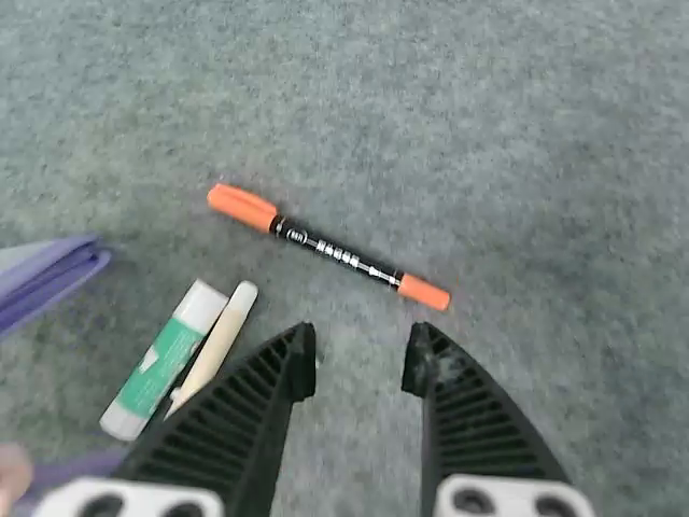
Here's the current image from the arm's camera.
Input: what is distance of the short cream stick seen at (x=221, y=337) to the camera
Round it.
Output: Approximately 24 cm.
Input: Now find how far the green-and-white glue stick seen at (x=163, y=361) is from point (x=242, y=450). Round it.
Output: Close to 16 cm.
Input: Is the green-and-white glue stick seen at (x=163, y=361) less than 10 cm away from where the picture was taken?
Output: Nope
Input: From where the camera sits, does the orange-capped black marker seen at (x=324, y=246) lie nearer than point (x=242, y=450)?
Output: Nope
